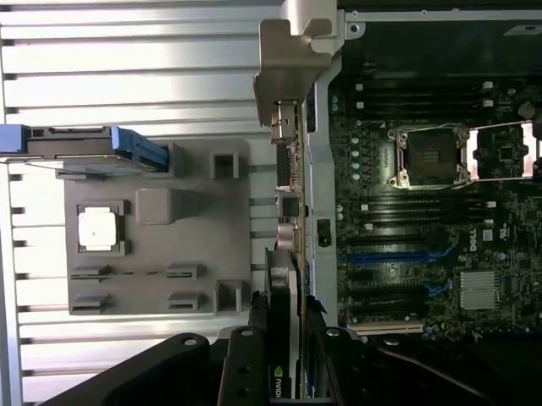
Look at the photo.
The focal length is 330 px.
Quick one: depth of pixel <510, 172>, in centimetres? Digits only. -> 39.3
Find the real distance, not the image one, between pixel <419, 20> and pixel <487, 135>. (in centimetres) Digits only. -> 22.1
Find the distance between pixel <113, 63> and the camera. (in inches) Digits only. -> 15.6
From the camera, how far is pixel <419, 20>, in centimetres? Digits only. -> 23.7
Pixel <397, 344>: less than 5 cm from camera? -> No
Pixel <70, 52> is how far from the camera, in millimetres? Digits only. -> 396
